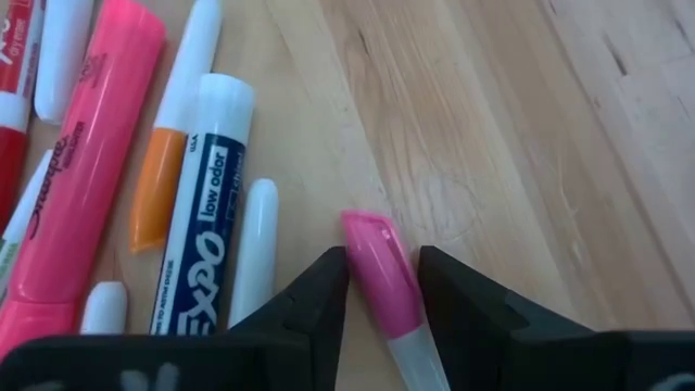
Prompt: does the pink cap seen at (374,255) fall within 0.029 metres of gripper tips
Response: Yes.

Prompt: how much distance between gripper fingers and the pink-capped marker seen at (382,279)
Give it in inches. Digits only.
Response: 0.6

